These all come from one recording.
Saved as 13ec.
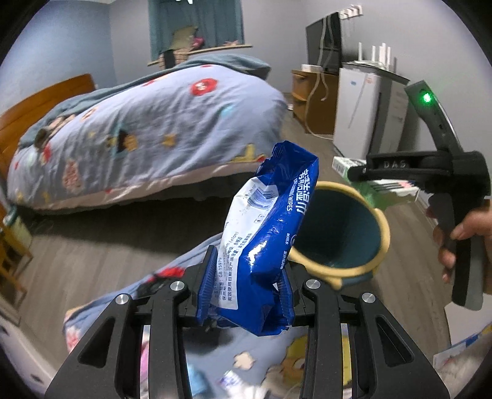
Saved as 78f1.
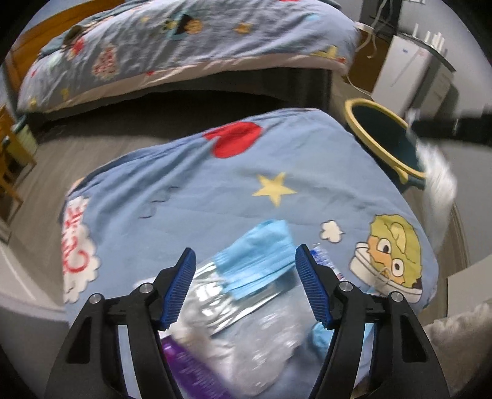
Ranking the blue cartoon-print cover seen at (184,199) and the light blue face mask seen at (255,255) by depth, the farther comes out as the blue cartoon-print cover.
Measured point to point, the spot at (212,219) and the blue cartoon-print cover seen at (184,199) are 4 centimeters apart.
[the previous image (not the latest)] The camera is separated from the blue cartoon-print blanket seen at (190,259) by 34 centimeters.
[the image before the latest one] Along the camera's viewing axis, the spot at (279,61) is 222 centimeters out.
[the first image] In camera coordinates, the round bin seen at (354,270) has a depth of 27 centimeters.
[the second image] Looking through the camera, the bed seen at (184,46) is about 39 centimeters away.
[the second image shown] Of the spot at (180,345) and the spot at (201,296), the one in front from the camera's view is the spot at (180,345).
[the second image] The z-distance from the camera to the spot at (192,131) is 64 centimeters.
